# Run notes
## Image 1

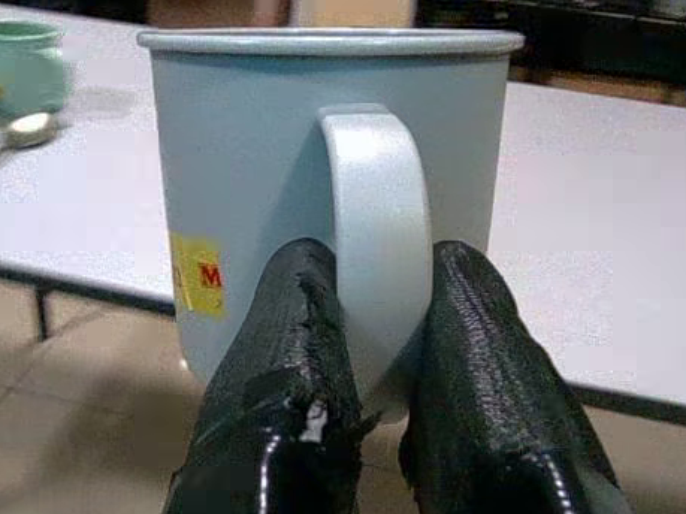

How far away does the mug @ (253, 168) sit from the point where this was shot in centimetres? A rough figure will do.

11

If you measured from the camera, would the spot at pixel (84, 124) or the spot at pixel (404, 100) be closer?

spot at pixel (404, 100)

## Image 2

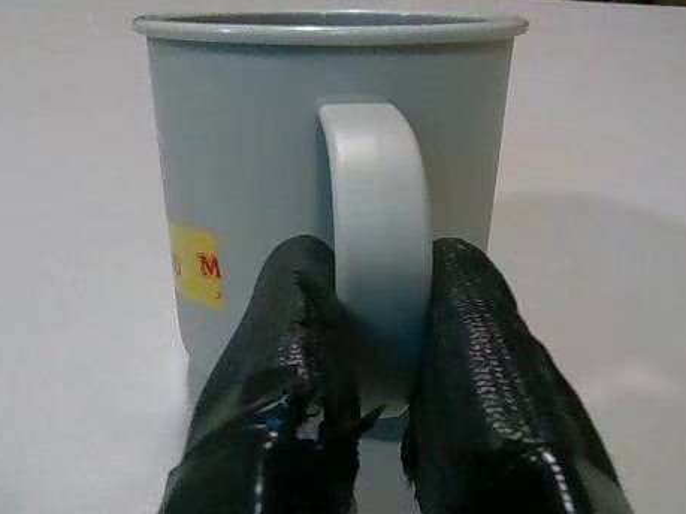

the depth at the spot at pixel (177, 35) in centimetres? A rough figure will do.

11

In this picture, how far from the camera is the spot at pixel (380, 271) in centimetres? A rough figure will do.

8

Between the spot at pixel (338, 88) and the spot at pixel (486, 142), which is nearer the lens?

spot at pixel (338, 88)

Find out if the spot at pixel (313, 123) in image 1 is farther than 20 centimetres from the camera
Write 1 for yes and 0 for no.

0

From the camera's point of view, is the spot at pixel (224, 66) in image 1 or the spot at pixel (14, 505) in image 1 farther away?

spot at pixel (14, 505) in image 1

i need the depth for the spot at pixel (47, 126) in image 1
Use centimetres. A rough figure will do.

51

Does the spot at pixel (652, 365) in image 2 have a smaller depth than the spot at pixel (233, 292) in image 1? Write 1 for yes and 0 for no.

0

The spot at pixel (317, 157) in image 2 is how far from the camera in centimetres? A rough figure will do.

11

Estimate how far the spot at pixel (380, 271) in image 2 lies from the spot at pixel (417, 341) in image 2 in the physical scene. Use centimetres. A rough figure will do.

1

